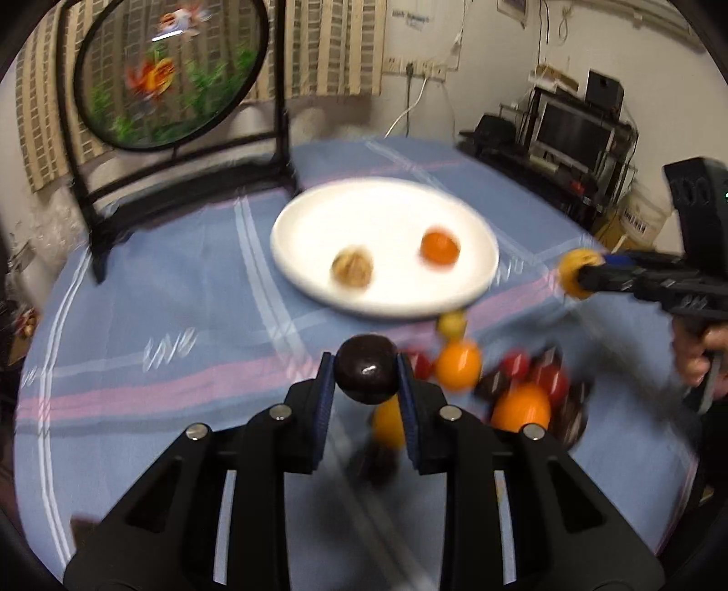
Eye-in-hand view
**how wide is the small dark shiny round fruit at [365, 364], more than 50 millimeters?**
no

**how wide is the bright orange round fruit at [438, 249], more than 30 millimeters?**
yes

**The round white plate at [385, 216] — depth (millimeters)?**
369 millimeters

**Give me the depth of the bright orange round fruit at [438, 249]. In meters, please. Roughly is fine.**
0.28 meters

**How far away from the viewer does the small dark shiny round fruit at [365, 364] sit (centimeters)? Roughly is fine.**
11 centimeters

